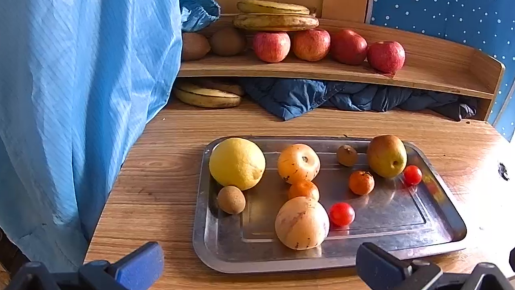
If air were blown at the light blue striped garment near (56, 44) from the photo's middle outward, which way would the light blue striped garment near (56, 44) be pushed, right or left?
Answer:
left
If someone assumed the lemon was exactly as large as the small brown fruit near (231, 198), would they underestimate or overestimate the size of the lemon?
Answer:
underestimate
